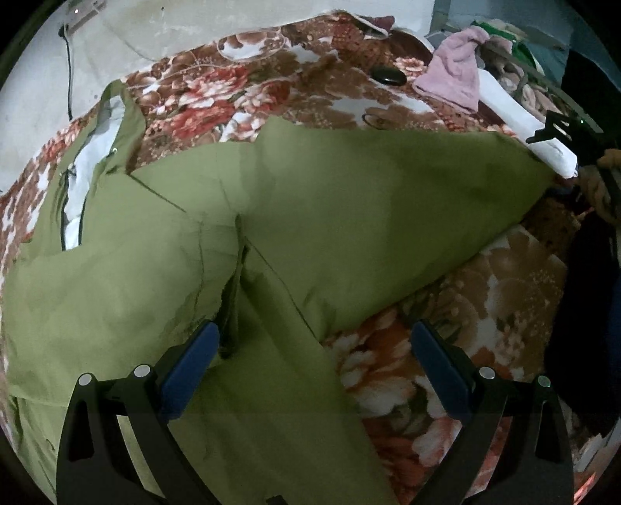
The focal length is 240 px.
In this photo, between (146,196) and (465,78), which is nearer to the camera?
(146,196)

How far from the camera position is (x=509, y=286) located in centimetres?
20.8

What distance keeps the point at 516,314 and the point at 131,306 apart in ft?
1.356

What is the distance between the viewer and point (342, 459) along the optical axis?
127 millimetres

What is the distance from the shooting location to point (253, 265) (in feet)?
0.656

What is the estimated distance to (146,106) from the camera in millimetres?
382

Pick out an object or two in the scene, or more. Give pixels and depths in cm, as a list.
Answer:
- pink cloth (454,74): 40.7 cm

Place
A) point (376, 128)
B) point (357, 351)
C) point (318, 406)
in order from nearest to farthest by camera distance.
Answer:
point (318, 406) → point (357, 351) → point (376, 128)

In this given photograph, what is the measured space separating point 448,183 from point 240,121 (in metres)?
0.329

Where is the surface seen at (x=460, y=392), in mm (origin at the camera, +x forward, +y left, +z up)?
(60, -49, -46)

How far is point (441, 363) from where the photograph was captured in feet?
0.253

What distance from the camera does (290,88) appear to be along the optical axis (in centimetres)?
39.2

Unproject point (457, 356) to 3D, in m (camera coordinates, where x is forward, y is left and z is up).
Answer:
(0.075, -0.055, -0.038)

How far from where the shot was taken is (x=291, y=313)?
0.181 m

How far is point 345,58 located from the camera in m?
0.453

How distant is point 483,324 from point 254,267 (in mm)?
230

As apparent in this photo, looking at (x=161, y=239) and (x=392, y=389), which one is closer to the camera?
(x=392, y=389)

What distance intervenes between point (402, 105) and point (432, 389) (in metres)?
0.486
